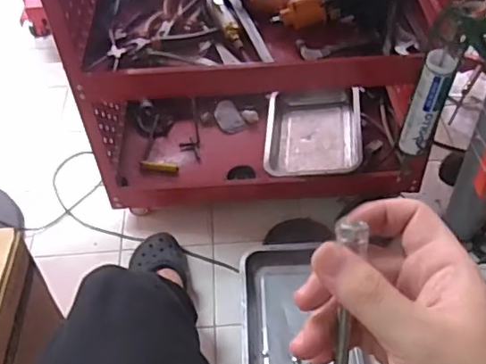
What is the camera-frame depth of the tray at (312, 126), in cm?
133.1
